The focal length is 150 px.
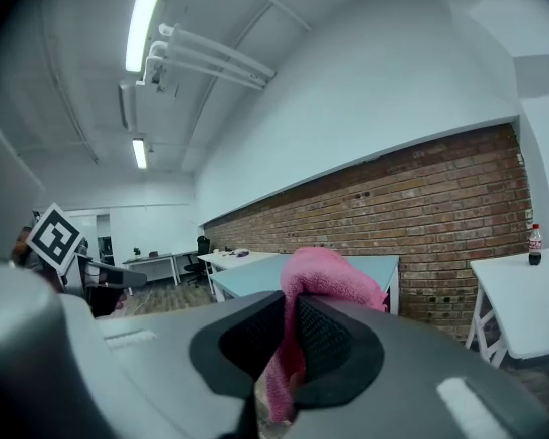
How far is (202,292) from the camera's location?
9.044 ft

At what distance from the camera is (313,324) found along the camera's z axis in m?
0.08

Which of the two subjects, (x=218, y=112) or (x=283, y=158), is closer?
(x=283, y=158)

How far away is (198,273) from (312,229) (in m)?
3.37

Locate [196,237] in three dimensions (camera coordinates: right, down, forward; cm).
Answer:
(-232.4, 53.6, 435.2)

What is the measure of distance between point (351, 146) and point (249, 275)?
1107 millimetres

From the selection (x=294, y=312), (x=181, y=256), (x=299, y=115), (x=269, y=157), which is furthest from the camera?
(x=181, y=256)

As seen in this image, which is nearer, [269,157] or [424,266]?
[424,266]

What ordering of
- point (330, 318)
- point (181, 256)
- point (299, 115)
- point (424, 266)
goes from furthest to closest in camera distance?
point (181, 256)
point (299, 115)
point (424, 266)
point (330, 318)

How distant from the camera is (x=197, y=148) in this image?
333.5cm

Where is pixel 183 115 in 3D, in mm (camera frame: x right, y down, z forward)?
(-1683, -1858, 2261)

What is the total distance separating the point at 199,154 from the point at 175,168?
46.59 inches

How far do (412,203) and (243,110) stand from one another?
7.658 ft

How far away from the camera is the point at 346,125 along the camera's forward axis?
855mm

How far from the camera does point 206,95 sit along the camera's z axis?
1.86 metres

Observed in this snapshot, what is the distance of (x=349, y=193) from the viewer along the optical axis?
40.08 inches

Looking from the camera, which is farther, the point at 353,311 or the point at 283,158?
the point at 283,158

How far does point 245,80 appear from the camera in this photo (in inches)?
53.40

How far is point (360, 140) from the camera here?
798 mm

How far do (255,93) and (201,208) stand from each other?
3.13 m

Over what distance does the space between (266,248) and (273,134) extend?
132.3 centimetres

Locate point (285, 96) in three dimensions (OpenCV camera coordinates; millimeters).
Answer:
(78, -1221, 1275)

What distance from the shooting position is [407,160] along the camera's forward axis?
683 mm
